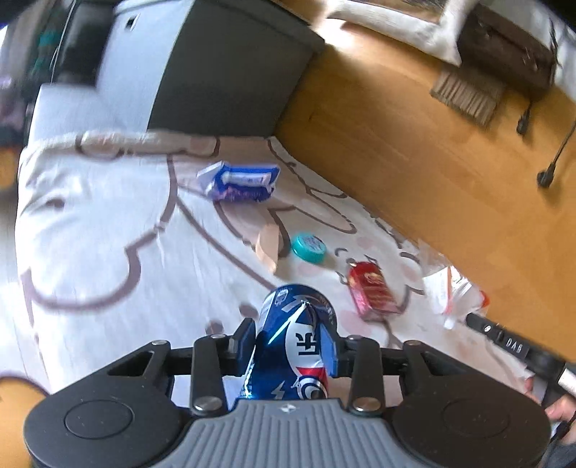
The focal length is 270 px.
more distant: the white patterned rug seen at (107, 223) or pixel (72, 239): white patterned rug seen at (107, 223)
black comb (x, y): can't see any black comb
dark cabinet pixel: (223, 72)
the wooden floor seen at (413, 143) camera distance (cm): 47.6
